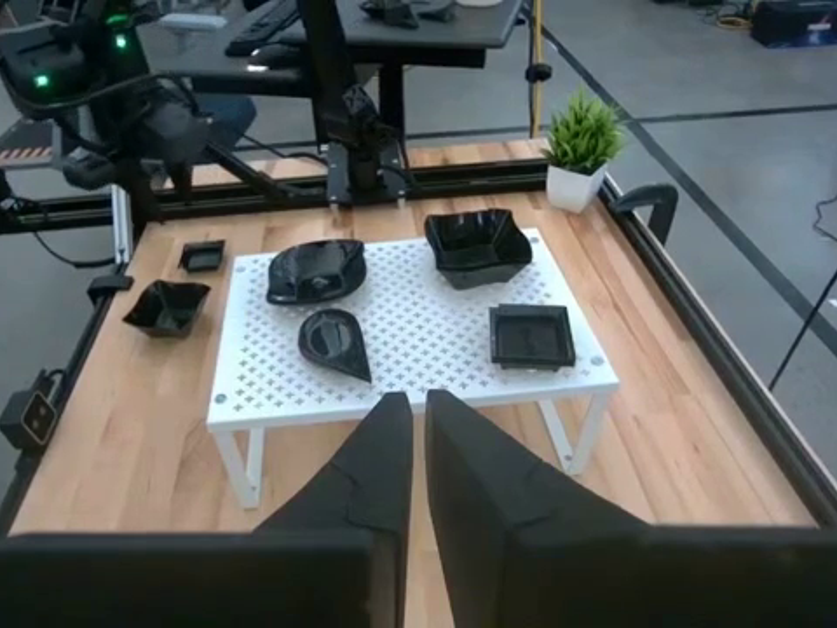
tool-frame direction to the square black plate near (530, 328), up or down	down
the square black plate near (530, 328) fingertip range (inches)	14.6
